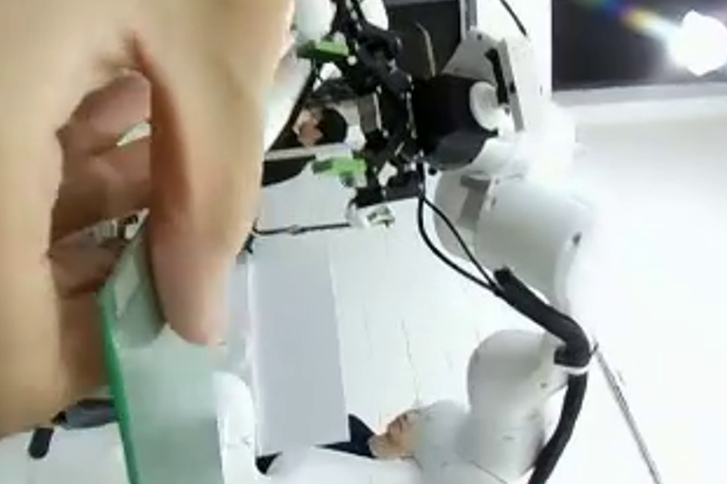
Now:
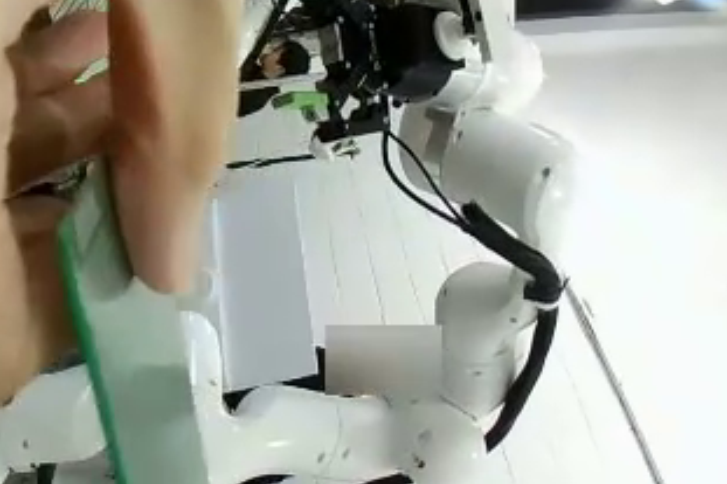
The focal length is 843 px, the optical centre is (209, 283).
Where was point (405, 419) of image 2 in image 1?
[435, 483]
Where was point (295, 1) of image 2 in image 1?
[335, 70]
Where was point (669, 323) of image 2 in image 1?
[700, 395]
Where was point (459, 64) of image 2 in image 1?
[493, 133]
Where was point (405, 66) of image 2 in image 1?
[440, 135]
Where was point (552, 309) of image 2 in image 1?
[582, 374]
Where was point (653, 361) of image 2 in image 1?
[683, 432]
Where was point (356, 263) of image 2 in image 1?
[389, 332]
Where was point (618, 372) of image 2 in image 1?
[648, 444]
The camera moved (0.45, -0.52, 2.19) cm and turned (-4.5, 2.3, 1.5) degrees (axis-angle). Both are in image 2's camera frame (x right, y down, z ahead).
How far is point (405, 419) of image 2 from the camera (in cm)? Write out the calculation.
Match in image 1: (435, 483)
Lens distortion: too large to triangulate
Estimated depth ~ 100.2 cm
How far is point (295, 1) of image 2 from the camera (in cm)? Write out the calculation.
Match in image 1: (335, 70)
Lens distortion: too large to triangulate
Estimated depth ~ 64.3 cm
